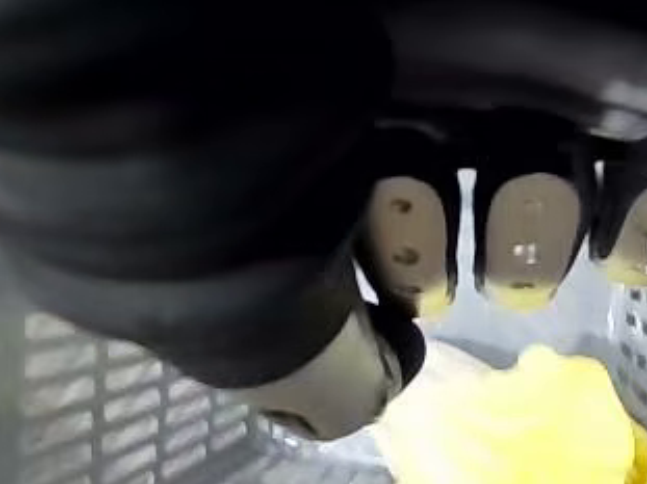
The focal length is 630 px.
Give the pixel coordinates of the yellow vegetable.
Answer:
[519, 482]

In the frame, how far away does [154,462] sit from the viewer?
319mm

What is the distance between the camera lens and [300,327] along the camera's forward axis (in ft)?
0.246

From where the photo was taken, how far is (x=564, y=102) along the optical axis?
0.243 feet

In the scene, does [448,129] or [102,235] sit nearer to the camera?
[102,235]

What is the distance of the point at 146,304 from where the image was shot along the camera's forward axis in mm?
67

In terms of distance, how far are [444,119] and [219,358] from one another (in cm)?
4.2

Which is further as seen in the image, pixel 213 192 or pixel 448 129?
pixel 448 129

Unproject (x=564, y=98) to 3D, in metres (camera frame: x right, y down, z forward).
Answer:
(0.028, -0.017, 0.073)

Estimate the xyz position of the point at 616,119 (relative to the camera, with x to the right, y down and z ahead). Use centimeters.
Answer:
(3.5, -1.5, 7.5)

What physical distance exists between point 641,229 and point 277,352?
0.171 feet

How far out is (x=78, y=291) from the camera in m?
0.067

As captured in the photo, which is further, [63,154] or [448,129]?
[448,129]

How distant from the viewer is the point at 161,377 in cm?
32.1

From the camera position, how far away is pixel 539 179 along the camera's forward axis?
0.259 ft

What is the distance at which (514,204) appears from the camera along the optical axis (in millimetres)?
83

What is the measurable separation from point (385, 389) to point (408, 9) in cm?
6.3
